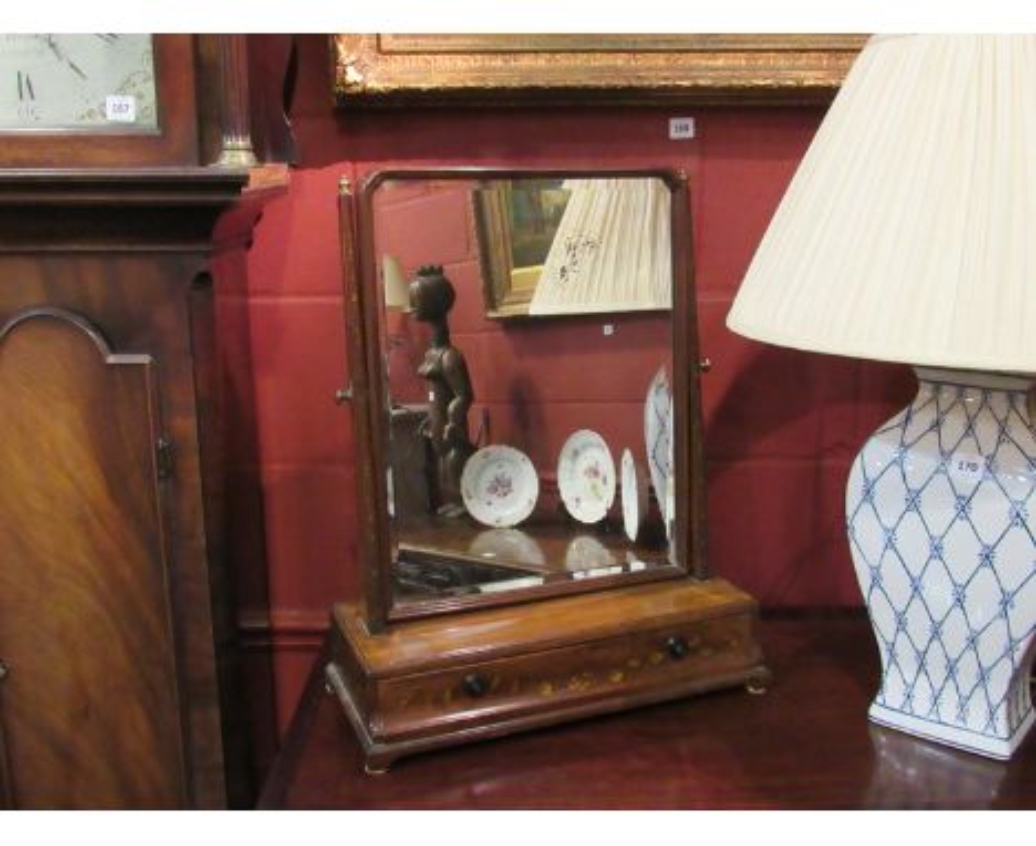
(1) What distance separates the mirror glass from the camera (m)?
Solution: 1.79 m
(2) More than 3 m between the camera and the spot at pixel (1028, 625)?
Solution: no
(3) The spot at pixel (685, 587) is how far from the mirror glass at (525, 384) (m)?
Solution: 0.29 m
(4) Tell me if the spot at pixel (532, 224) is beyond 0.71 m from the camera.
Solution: yes
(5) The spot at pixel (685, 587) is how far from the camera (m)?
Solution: 1.82 m
